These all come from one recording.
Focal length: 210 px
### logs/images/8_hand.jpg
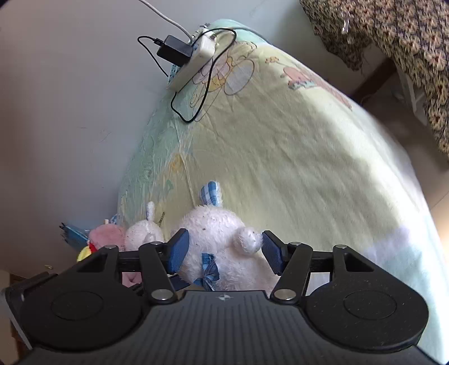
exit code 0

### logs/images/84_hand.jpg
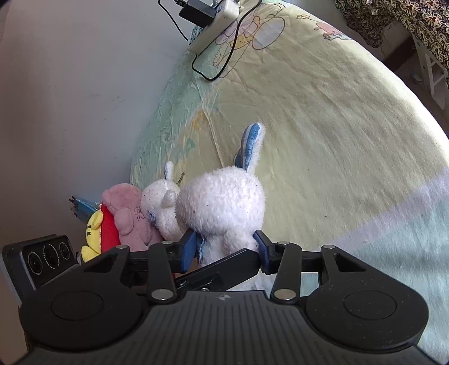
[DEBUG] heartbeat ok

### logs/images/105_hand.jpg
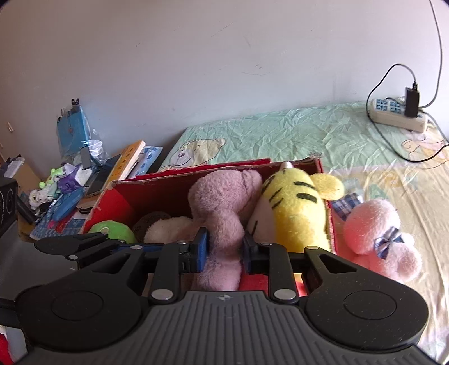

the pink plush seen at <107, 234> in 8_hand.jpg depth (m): 0.30
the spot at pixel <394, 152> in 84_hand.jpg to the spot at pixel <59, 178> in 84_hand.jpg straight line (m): 1.20
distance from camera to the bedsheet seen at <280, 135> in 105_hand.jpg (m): 0.49
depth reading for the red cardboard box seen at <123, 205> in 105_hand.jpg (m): 0.31
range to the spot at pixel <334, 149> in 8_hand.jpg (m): 0.15
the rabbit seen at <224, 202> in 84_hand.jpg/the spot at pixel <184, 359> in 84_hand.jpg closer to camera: spot at pixel <184, 359> in 84_hand.jpg
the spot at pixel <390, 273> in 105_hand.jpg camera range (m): 0.16
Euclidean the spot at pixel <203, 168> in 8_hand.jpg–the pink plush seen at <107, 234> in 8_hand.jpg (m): 0.20
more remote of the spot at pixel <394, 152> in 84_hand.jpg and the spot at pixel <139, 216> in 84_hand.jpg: spot at pixel <139, 216> in 84_hand.jpg
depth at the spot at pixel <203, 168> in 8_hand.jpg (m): 0.30
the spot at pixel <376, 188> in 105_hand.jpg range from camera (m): 0.29
